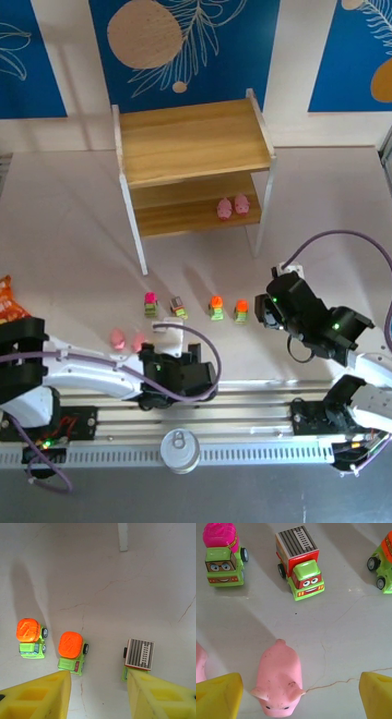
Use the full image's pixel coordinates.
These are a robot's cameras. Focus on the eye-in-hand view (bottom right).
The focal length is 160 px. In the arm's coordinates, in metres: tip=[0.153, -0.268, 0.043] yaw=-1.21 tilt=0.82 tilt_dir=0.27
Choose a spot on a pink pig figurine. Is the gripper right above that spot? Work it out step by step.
Pink pig figurine: at (277, 680)
Spot straight below the gripper: (299, 680)
Error right in the image ≈ -0.014 m
Error up in the image ≈ 0.000 m
Image right, in the arm's axes = (cos(yaw), sin(yaw)) = (cos(-1.21), sin(-1.21)) = (0.353, -0.936)
Image up, in the arm's axes = (-sin(yaw), cos(yaw)) = (0.936, 0.353)
Move = error right * image right + error up * image up = -0.014 * (0.353, -0.936) + 0.000 * (0.936, 0.353) = (-0.005, 0.013) m
Goal = tip + move = (0.153, -0.268) + (-0.005, 0.013) = (0.148, -0.255) m
Length of the move = sqrt((-0.005)^2 + 0.013^2) = 0.014 m
Lined up (within 0.02 m)? 0.014 < 0.02, so yes
